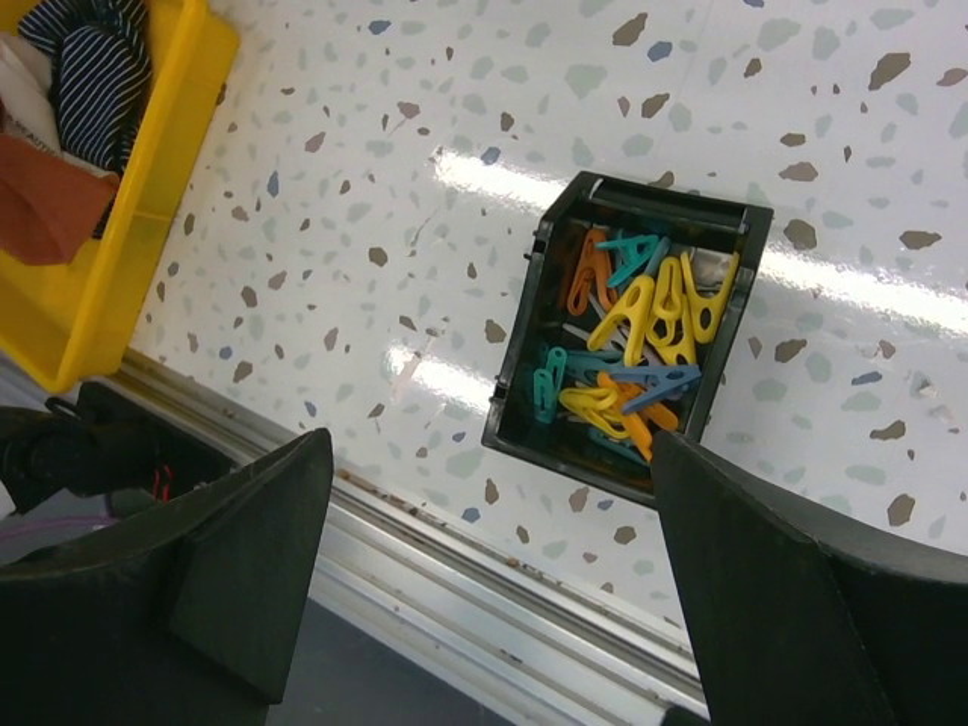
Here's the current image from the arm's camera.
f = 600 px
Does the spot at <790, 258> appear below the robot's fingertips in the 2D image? No.
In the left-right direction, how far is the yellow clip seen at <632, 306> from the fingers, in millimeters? Right by 86 millimeters.
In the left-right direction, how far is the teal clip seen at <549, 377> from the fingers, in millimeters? Right by 36 millimeters.
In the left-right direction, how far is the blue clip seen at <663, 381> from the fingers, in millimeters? Right by 103 millimeters.
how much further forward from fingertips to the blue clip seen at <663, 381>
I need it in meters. 0.146 meters.
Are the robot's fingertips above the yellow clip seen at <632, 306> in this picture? No.
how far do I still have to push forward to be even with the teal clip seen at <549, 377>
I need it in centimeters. 16.2 centimeters.
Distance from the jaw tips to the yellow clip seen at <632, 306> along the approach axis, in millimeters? 186 millimeters.
